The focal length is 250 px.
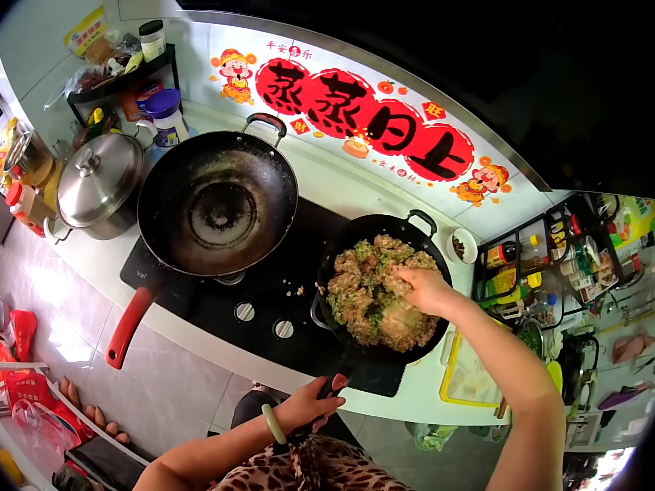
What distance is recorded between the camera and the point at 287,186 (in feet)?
1.705

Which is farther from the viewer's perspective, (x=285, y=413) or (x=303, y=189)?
(x=303, y=189)

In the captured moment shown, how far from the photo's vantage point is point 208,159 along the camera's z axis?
51.3cm

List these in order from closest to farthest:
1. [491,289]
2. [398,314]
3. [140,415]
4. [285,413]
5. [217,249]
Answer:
[285,413] → [398,314] → [217,249] → [491,289] → [140,415]

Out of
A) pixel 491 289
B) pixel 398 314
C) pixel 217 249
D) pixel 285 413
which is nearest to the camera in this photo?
pixel 285 413

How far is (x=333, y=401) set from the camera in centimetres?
35.0

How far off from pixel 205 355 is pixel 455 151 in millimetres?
736

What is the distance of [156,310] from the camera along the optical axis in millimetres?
452

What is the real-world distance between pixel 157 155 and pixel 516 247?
3.513 feet

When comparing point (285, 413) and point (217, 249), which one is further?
point (217, 249)

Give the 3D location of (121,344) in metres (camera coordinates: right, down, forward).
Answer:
(-0.308, 0.152, 0.261)

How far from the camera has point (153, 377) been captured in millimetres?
928

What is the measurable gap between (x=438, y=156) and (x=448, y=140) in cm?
6.0

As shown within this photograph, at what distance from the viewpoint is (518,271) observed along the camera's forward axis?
552mm

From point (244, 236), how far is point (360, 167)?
0.376m

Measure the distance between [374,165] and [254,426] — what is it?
2.148 ft

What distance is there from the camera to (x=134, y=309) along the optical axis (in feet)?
0.946

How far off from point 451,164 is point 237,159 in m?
0.526

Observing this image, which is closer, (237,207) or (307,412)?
(307,412)

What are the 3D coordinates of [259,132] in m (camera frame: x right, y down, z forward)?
(-0.188, -0.321, 0.642)

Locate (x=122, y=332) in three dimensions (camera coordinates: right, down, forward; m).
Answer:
(-0.306, 0.133, 0.268)

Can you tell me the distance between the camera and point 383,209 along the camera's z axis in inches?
28.03

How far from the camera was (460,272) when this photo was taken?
0.767 metres
